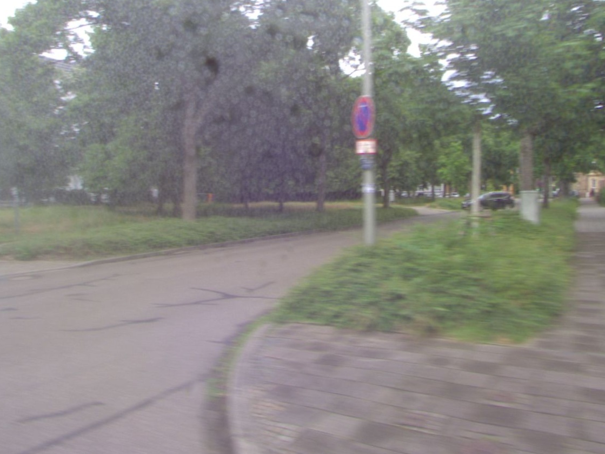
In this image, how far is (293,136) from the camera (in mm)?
31169

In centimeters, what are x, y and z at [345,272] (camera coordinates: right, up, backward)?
(53, -55, -682)

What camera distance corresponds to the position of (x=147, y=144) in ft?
81.5

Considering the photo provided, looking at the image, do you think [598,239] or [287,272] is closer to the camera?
[287,272]

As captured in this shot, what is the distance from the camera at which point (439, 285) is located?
6.03 m

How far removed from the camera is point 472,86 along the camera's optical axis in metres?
10.3

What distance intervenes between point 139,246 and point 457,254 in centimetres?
1028

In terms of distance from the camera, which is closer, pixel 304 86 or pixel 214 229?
pixel 214 229

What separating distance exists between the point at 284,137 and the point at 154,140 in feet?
28.5

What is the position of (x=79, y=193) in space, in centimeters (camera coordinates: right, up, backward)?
(-2048, 295, -4757)

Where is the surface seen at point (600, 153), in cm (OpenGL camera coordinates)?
(2981, 715, -5483)

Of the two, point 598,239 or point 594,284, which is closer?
point 594,284

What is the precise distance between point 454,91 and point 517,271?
5570mm

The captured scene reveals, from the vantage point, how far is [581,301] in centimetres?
723

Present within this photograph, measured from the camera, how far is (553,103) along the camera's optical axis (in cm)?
1061

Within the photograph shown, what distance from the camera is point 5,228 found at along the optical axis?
1826 centimetres

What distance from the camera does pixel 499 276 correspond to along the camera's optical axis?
19.0 feet

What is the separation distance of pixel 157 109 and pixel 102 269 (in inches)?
522

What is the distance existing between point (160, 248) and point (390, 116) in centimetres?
2194

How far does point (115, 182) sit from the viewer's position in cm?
2484

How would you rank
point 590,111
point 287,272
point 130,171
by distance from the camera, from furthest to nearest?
point 130,171 → point 590,111 → point 287,272

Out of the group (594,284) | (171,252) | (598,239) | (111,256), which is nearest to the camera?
(594,284)

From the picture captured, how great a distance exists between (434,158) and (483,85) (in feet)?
191
